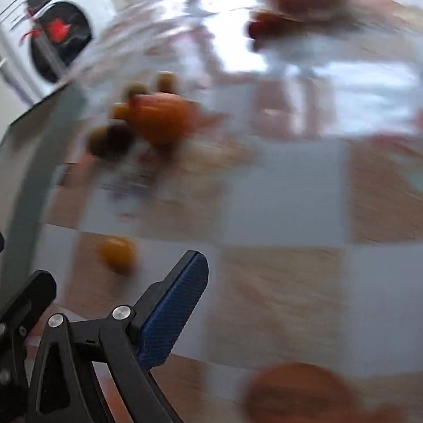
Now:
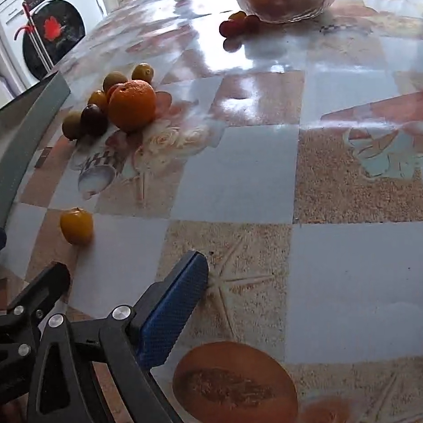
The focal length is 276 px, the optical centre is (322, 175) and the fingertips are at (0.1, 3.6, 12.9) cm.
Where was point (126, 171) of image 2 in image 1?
[162, 191]
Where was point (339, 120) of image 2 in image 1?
[379, 131]
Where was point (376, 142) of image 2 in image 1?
[416, 154]
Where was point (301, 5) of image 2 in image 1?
[327, 2]
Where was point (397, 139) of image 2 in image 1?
out of view
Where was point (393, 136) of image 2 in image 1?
out of view
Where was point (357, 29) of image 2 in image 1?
[385, 26]
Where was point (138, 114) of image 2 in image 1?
[170, 129]
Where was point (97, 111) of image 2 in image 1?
[124, 127]
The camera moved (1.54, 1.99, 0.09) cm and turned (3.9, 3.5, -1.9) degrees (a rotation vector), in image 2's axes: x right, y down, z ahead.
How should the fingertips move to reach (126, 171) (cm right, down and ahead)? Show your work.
Same point in image 1: (162, 191)
Lens distortion: too large to triangulate
Depth by eye ~ 14.9 cm
Right of the camera ~ -13.0 cm
Down from the camera ~ -0.2 cm
Offset = (right, down, depth) - fingertips = (-13.0, -0.2, 14.9) - (0.1, 3.6, 12.9) = (-13.1, -3.8, 2.0) cm
Would closing now pinch that exact spot? no
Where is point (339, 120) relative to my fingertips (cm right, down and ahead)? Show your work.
Same point in image 1: (379, 131)
Lens distortion: small
Without the rotation = (379, 131) rotated by (-3.9, -3.5, 1.9) degrees = (362, 152)
Shift in y = 152 - 120 = 32 px
Pixels from centre = 152 - 175 = -23 px
Depth = (focal length * move down - pixels from centre * move ahead) / shift = (276 * 1.99 - (-23) * 0.09) / 32 = (549.24 - (-2.07)) / 32 = 551.31 / 32 = 17.2 cm
Right of the camera = (x - centre x) * depth / focal length = (339 - 322) * 17.2 / 276 = 1.1 cm
Down from the camera = (y - centre y) * depth / focal length = (120 - 175) * 17.2 / 276 = -3.4 cm
Offset = (right, down, depth) - fingertips = (1.1, -3.4, 17.2) - (0.1, 3.6, 12.9) = (1.0, -7.0, 4.3) cm
Would closing now pinch that exact spot? no
